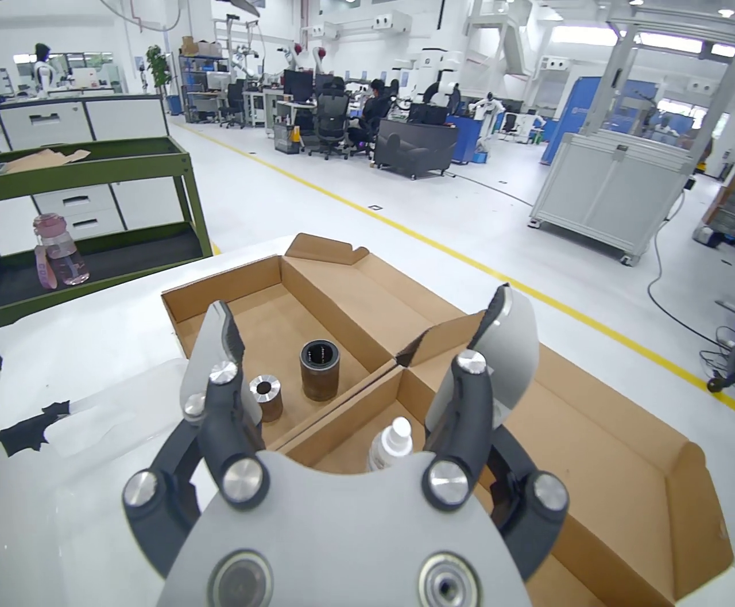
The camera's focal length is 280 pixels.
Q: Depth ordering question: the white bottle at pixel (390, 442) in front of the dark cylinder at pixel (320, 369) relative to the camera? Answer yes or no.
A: Yes
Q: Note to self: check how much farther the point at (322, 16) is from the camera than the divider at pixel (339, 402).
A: 5.789 m
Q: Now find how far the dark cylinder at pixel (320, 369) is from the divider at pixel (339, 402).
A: 0.048 m
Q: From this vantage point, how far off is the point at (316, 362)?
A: 0.378 m
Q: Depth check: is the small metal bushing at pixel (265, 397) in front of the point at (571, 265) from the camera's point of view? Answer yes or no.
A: Yes
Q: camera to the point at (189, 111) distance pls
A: 5.237 m
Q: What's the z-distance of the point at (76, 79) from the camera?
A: 4.029 m
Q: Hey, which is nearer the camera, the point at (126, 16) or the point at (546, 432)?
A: The point at (546, 432)
